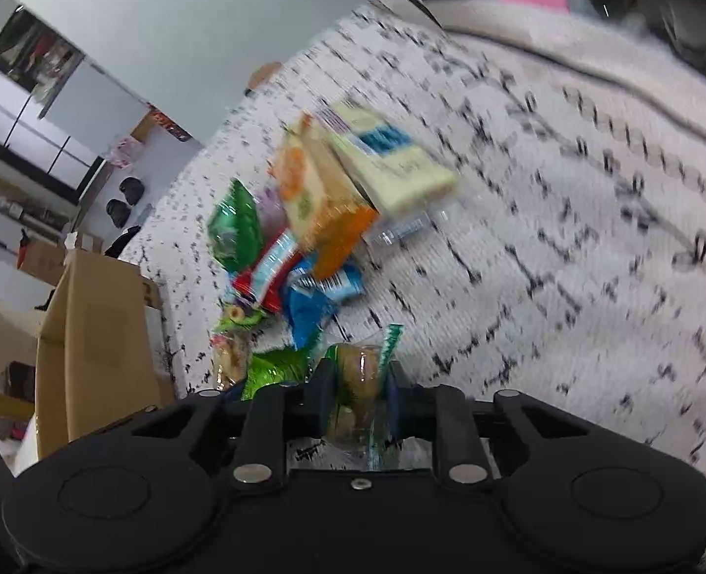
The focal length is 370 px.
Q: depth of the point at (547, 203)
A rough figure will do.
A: Approx. 15 cm.
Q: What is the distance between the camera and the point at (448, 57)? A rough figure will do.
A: Approx. 20 cm.
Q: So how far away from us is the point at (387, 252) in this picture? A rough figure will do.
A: Approx. 20 cm.
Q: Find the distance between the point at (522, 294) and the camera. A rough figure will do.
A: Approx. 15 cm.
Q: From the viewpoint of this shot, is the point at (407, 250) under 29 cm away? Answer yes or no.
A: Yes.
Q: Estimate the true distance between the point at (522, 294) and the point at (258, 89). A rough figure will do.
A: Approx. 35 cm.
